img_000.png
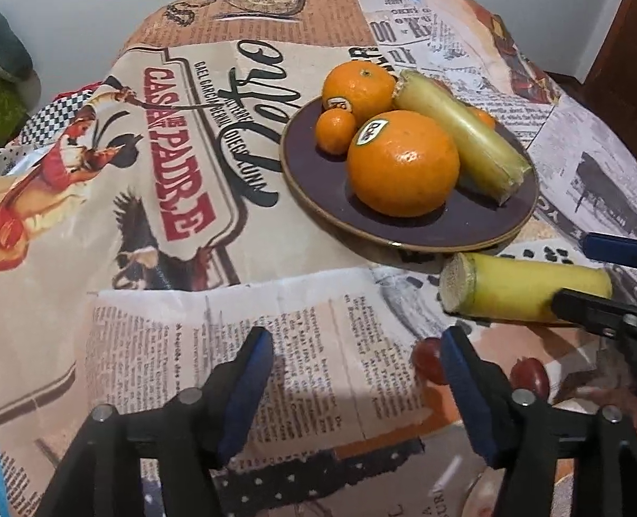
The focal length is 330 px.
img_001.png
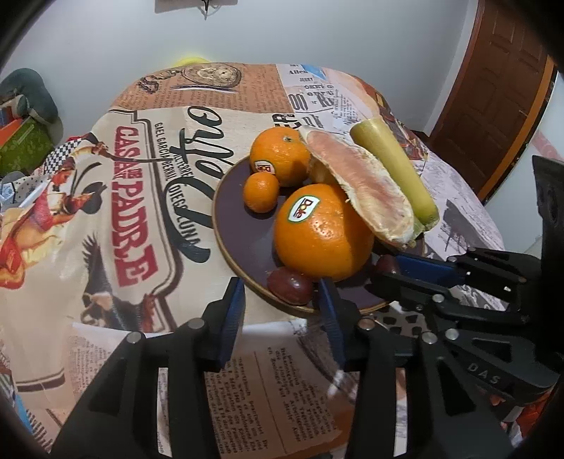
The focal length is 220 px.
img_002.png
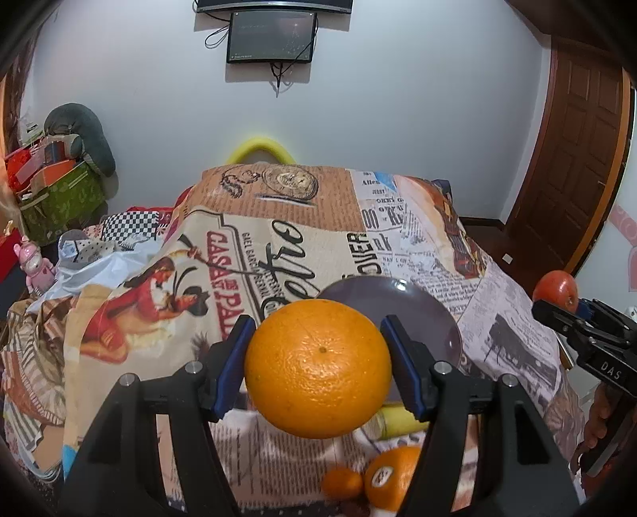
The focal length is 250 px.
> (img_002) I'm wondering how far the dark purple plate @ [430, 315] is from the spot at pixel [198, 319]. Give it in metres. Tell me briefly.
Just about 0.296m.
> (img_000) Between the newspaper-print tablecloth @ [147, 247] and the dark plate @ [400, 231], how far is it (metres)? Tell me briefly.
About 0.157m, straight-line.
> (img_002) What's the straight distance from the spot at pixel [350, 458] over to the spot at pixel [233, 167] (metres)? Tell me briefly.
0.579m
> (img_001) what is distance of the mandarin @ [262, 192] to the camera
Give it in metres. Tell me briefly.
0.168m.
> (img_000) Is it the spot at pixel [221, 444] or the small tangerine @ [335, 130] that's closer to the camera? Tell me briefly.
The spot at pixel [221, 444] is in front.
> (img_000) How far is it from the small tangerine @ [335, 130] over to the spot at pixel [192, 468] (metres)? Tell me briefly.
0.208m
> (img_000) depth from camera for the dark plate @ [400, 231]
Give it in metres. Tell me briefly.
I'd say 0.184m.
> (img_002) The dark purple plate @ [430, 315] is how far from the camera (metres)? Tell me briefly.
It's roughly 0.301m from the lens.
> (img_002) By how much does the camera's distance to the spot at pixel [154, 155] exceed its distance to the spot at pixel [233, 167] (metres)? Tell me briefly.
Around 0.494m deeper.
